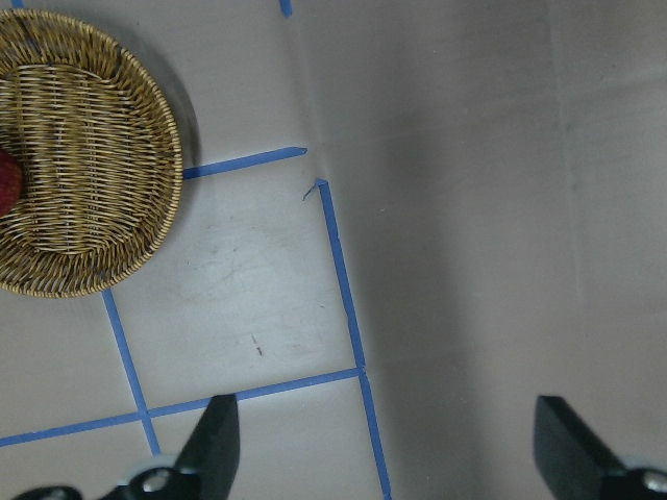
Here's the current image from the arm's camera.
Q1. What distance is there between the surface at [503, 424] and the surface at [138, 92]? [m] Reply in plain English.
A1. About 0.504 meters, straight-line.

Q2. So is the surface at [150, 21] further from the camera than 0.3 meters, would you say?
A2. yes

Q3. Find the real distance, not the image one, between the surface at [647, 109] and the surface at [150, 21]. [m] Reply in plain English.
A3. Looks like 0.472 meters.

